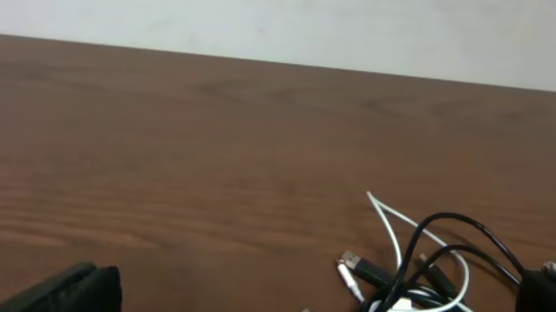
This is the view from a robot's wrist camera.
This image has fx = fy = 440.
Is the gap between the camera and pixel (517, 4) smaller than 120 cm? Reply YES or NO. YES
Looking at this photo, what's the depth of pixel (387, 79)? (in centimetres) 58.9 cm
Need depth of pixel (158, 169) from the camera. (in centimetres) 38.1 cm
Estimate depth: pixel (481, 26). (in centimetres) 56.4 cm
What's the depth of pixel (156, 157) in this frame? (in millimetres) 394 mm
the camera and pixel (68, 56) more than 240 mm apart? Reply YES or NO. YES
